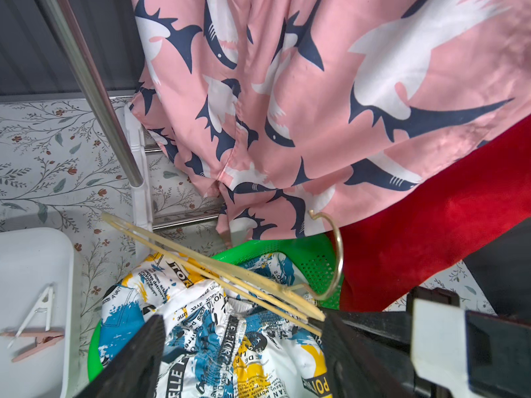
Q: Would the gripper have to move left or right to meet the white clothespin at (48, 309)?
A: My answer: left.
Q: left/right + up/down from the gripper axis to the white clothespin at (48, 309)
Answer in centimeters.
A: It's 29.0 centimeters to the left and 20.1 centimeters down in the gripper's frame.
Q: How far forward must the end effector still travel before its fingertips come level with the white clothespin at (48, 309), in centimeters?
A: 16.5 centimeters more.
